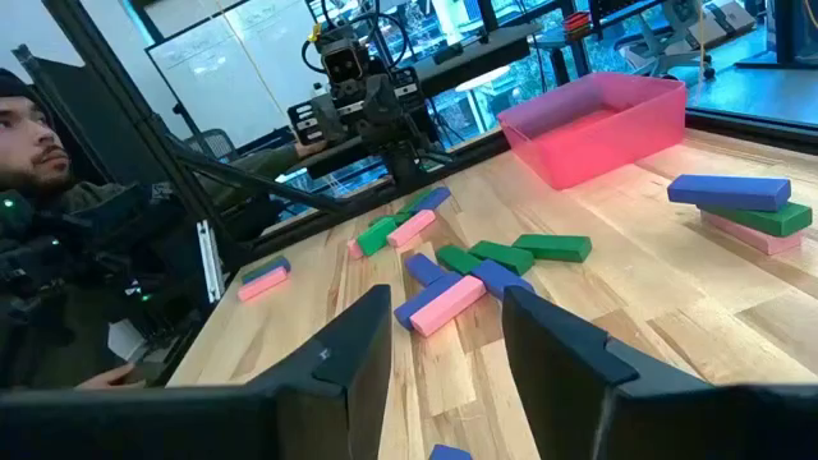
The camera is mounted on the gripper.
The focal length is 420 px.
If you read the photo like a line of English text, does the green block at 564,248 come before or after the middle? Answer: after
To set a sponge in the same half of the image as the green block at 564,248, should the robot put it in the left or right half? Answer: right
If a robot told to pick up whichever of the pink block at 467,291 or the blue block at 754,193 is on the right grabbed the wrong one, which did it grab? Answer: the pink block
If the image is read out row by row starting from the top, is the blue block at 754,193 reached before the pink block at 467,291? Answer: yes
